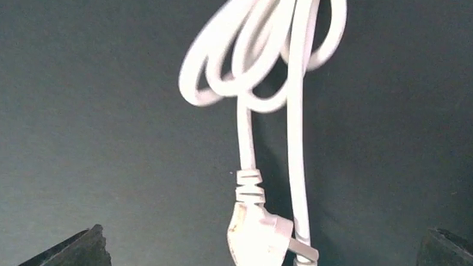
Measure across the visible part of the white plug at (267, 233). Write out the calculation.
Actual size ≈ 3.1 cm
Edges: (233, 259), (287, 219)
Size in pixels = √((287 − 233)² + (259 − 219)²) = 67 px
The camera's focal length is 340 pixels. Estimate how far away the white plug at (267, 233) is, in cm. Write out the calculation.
Depth = focal length × actual size / size in pixels = 340 × 3.1 / 67 = 15.7 cm
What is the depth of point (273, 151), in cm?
18.3
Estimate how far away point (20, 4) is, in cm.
19.2
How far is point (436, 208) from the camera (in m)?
0.178
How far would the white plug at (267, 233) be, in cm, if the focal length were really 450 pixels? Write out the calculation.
Depth = focal length × actual size / size in pixels = 450 × 3.1 / 67 = 20.8 cm
